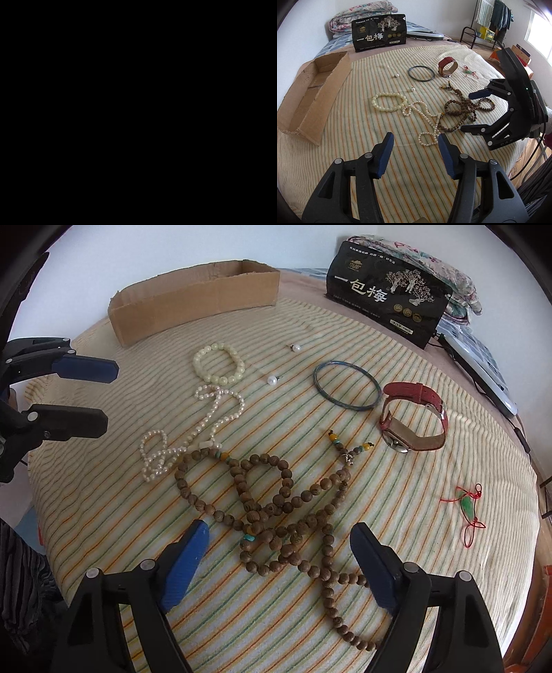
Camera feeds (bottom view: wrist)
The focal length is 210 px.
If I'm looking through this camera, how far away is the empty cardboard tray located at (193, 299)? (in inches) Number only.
8.0
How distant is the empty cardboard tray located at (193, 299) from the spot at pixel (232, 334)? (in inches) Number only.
3.4
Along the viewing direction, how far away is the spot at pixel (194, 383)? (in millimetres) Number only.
173
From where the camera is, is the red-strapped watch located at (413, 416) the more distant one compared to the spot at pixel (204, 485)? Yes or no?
yes
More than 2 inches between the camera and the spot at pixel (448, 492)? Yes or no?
yes
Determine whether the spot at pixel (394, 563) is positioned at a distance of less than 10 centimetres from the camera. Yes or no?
yes
